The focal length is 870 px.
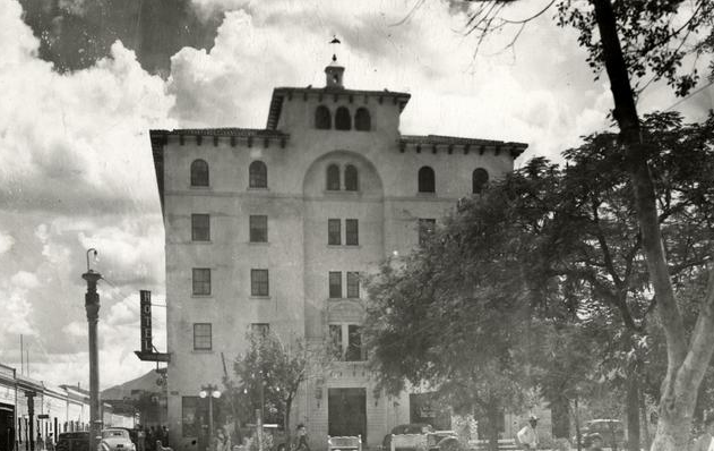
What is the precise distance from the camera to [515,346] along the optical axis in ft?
64.6

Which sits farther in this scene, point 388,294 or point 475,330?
point 388,294

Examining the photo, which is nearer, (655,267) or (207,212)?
(655,267)

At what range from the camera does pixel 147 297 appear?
4765 centimetres

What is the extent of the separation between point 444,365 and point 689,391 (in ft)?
56.0

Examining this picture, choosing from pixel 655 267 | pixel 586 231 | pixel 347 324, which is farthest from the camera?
pixel 347 324

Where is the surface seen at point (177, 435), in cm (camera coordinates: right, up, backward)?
(-876, -1022, -4214)

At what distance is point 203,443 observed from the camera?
42780mm

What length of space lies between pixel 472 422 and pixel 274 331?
1193 cm

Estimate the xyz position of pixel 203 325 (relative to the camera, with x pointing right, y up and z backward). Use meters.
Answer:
(-7.80, -5.08, -44.02)

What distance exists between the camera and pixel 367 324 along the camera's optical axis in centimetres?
2966

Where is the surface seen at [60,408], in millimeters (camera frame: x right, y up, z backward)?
(-26606, -16401, -77776)

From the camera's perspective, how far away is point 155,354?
1745 inches

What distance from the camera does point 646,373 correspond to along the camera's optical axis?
1672 centimetres

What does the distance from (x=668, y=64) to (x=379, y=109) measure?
1440 inches

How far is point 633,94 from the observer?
29.0 ft

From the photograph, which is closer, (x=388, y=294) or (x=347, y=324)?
(x=388, y=294)

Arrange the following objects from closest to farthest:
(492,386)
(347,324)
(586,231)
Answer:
(586,231)
(492,386)
(347,324)

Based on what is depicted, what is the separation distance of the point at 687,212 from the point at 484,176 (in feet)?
96.3

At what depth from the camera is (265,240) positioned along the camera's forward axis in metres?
45.0

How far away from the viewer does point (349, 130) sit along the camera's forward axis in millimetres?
45645

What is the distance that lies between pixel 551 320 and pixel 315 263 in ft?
92.1

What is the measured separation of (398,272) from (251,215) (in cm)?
1558
